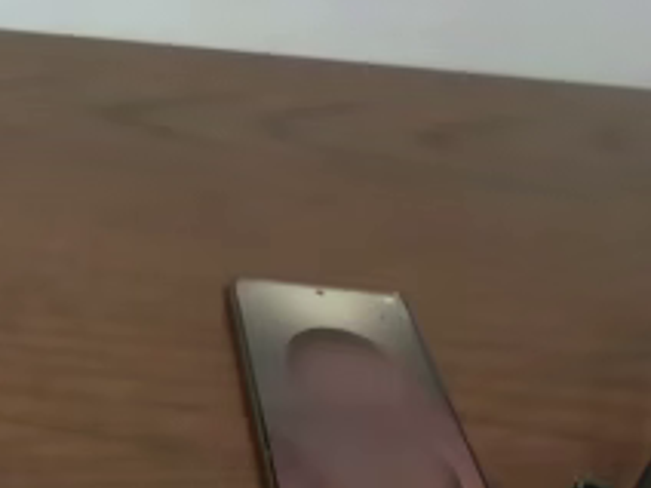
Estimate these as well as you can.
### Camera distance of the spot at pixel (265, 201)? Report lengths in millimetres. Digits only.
503

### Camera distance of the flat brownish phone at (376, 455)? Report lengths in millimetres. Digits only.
358

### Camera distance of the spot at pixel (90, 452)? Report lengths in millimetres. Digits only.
327

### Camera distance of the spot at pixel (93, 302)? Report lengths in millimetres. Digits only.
394

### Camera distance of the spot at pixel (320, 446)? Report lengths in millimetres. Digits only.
353

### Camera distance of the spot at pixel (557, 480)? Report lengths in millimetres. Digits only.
395

